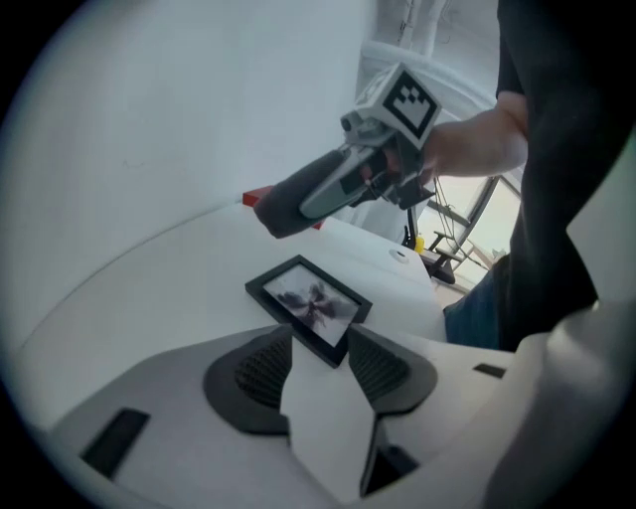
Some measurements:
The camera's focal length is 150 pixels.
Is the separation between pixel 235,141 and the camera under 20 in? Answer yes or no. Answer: yes
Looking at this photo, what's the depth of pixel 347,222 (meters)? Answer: 1.673 m
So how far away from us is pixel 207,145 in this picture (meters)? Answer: 0.241 m
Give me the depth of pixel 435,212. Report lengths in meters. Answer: 1.759 m
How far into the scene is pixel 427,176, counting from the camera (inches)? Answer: 6.1 in
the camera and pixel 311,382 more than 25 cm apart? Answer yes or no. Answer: no
